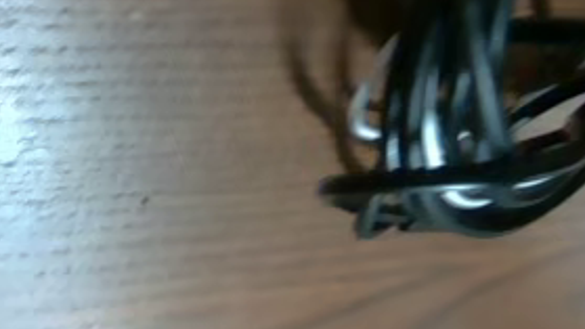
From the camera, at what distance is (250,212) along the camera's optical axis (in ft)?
0.620

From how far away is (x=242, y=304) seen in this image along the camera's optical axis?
220 mm

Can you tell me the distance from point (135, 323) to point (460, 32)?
0.129 meters

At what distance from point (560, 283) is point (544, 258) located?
3.2cm

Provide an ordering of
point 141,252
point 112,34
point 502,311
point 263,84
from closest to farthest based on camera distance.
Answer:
point 112,34 < point 263,84 < point 141,252 < point 502,311

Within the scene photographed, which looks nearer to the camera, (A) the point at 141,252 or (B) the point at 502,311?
(A) the point at 141,252

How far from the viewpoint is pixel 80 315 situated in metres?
0.188

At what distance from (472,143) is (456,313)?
16.9cm

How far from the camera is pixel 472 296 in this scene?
289 mm

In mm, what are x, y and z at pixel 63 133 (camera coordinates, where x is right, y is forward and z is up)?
(-49, 142, 7)

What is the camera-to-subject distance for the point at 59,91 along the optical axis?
13.4 cm

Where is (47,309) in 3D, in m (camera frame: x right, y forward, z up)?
(-0.067, 0.179, -0.040)

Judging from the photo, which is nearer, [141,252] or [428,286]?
[141,252]

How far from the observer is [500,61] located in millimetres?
127

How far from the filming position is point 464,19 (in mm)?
124

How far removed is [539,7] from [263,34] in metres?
0.078

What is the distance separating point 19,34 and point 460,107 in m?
0.084

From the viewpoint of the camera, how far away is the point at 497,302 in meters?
0.305

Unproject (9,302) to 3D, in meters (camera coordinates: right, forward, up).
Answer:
(-0.074, 0.170, -0.037)

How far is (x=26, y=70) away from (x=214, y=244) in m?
0.082

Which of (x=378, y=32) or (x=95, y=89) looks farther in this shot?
(x=378, y=32)

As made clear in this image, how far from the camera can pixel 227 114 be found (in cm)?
16.0

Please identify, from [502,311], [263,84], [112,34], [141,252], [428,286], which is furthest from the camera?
[502,311]
